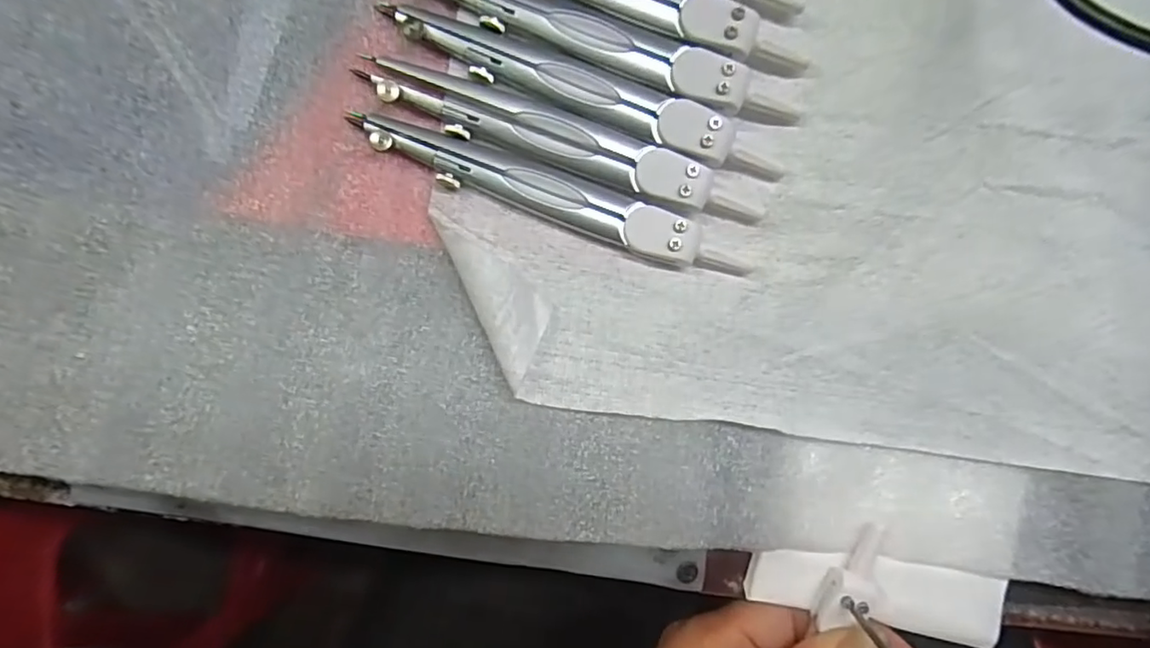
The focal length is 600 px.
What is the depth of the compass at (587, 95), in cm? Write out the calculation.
Edges: (404, 34), (777, 167)
Real size ~ 11.9 cm
Apparent size = sqrt((777 - 404)**2 + (167 - 34)**2) = 396 px
Depth = focal length * real size / apparent size = 600 * 11.9 / 396 = 18.0 cm
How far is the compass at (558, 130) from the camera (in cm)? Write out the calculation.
Edges: (353, 70), (759, 219)
Real size ~ 13.2 cm
Apparent size = sqrt((759 - 353)**2 + (219 - 70)**2) = 432 px
Depth = focal length * real size / apparent size = 600 * 13.2 / 432 = 18.3 cm
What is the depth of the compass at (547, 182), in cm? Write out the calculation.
Edges: (357, 126), (742, 265)
Real size ~ 12.6 cm
Apparent size = sqrt((742 - 357)**2 + (265 - 126)**2) = 409 px
Depth = focal length * real size / apparent size = 600 * 12.6 / 409 = 18.5 cm
